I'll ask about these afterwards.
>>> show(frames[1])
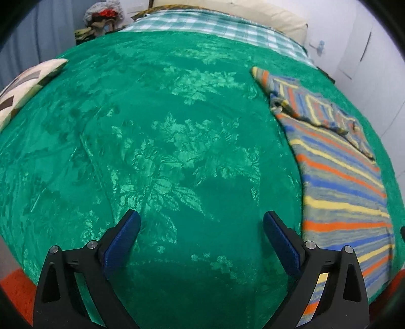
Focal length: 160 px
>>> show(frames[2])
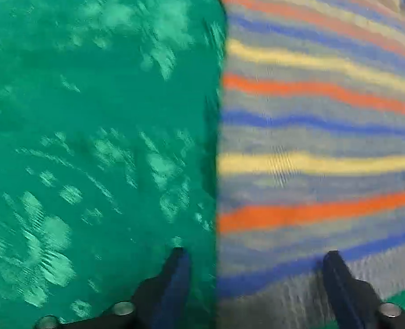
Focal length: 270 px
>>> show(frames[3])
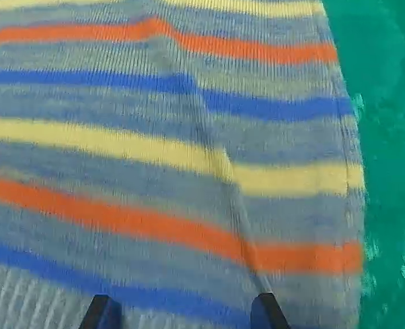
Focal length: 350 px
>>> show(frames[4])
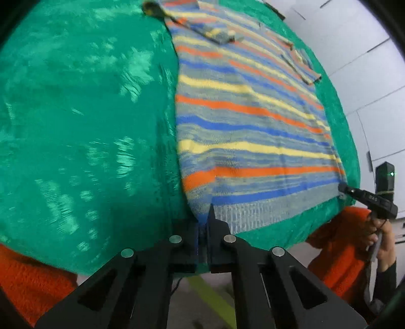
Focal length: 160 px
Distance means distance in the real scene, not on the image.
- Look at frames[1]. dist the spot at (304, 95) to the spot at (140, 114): 0.376 meters
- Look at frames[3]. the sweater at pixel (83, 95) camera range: 0.140 meters
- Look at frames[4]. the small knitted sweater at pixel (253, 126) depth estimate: 0.167 meters
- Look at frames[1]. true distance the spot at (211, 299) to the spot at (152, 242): 0.064 meters
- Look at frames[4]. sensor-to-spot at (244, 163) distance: 0.150 meters
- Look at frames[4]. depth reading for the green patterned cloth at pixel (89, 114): 0.110 meters
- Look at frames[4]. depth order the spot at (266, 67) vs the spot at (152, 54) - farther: the spot at (266, 67)
